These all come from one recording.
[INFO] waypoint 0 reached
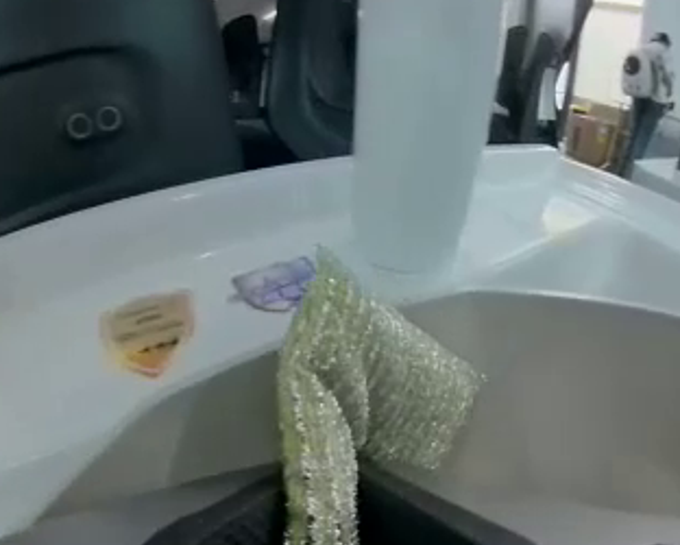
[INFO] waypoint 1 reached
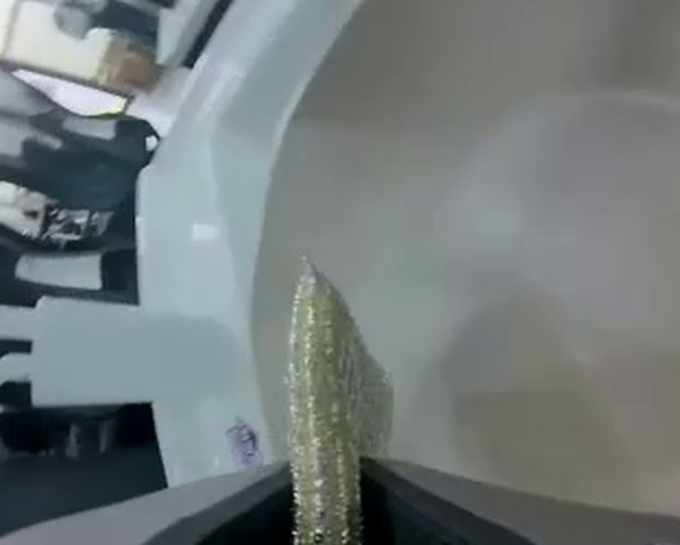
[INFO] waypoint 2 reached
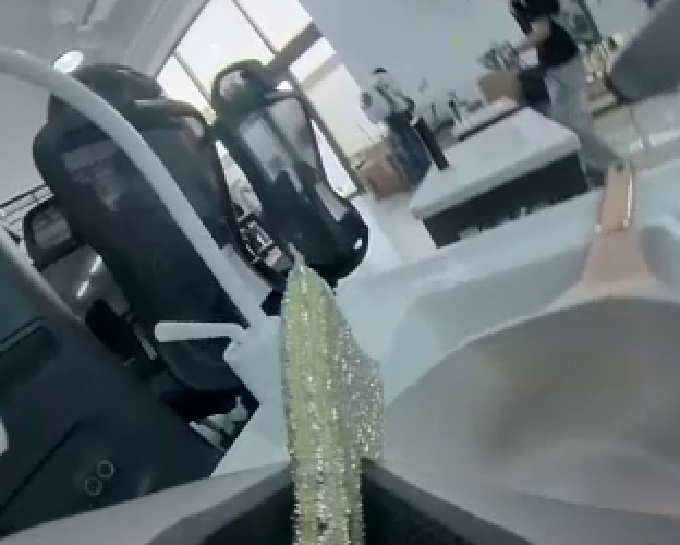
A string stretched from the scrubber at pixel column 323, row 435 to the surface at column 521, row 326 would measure 0.222 metres.
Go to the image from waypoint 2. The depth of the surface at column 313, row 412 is 0.089 metres.
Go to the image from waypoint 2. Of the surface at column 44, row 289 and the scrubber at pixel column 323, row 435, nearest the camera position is the scrubber at pixel column 323, row 435.
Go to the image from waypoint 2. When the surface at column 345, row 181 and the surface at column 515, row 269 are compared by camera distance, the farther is the surface at column 345, row 181.
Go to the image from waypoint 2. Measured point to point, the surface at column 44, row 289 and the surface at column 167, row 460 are 0.295 metres apart.
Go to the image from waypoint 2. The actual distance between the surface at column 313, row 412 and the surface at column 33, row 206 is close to 1.219 metres.
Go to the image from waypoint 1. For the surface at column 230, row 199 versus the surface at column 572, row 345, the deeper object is the surface at column 230, row 199.
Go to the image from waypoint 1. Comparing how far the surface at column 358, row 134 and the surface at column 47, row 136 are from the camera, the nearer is the surface at column 358, row 134.
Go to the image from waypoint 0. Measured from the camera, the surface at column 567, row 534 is 0.102 metres away.
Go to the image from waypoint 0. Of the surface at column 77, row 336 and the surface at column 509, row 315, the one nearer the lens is the surface at column 77, row 336.
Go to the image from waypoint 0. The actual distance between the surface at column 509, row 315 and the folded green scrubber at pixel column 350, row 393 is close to 0.075 metres.
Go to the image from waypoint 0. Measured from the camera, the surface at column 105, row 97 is 0.228 metres away.
